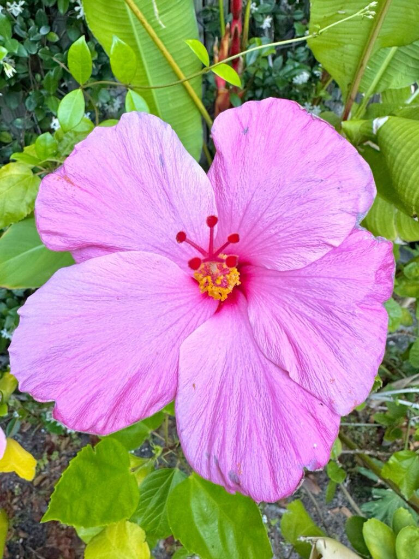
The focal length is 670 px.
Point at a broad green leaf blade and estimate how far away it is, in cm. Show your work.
Location: (95, 487)
Endpoints: (42, 521), (129, 455)
Size in the image = sqrt((129 - 42)^2 + (521 - 455)^2) = 109 px
Physical size: about 4.5 cm
Depth = focal length * physical size / size in the image = 670 * 4.5 / 109 = 27.7 cm
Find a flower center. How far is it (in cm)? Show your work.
Location: (214, 264)
Endpoints: (207, 217), (224, 300)
Size in the image = sqrt((224 - 207)^2 + (300 - 217)^2) = 85 px
Physical size: about 3.3 cm
Depth = focal length * physical size / size in the image = 670 * 3.3 / 85 = 26.0 cm
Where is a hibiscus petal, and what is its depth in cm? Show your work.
Location: (246, 411)
Endpoints: (199, 327), (292, 492)
Size in the image = sqrt((292 - 199)^2 + (492 - 327)^2) = 189 px
Physical size: about 6.8 cm
Depth = focal length * physical size / size in the image = 670 * 6.8 / 189 = 24.1 cm
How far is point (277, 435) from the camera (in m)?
0.240
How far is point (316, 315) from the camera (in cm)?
24.6
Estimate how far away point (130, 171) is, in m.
0.241
